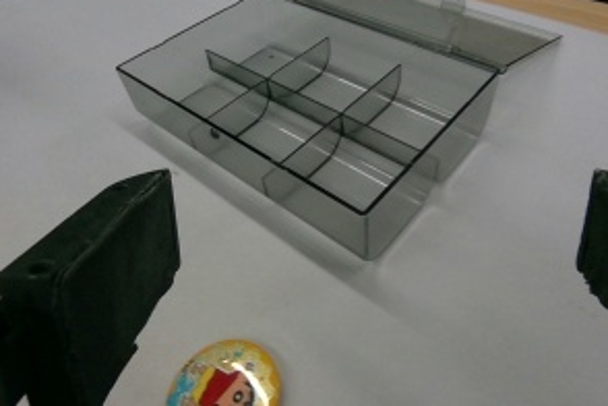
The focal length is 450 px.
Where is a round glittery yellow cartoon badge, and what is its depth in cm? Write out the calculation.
Location: (228, 375)
Edges: (178, 372), (278, 372)
Span in pixels = 278 - 178 = 100 px
Physical span: about 3.9 cm
Distance = focal length * physical span / span in pixels = 450 * 3.9 / 100 = 17.6 cm
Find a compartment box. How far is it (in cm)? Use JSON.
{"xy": [325, 88], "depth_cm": 30.5}
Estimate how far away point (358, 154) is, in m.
0.253
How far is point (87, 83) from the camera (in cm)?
33.0
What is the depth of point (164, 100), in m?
0.240
